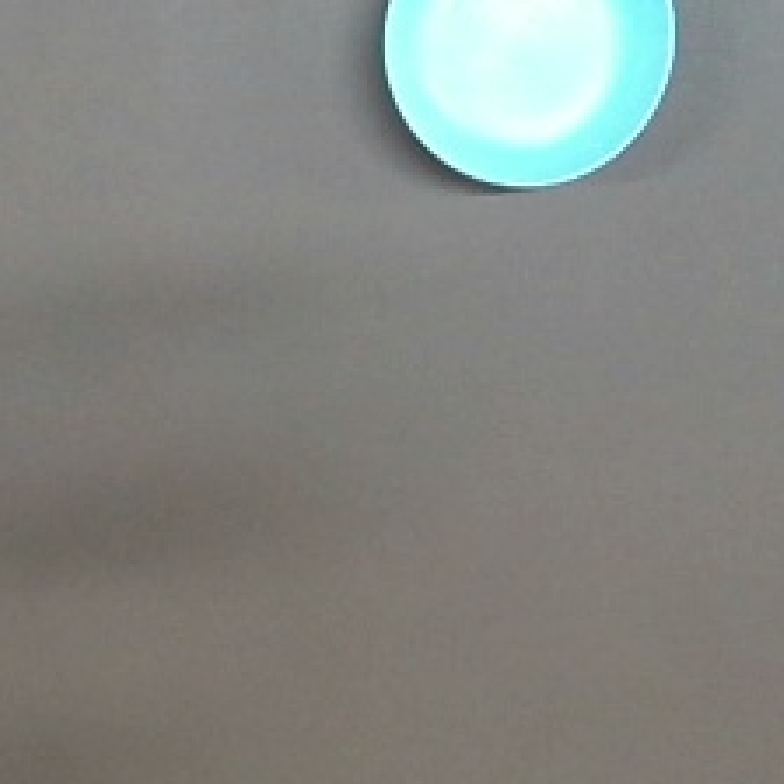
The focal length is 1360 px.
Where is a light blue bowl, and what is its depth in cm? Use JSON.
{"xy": [533, 22], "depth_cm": 59.9}
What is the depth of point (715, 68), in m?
0.607
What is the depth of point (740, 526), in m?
0.653
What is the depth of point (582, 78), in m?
0.603
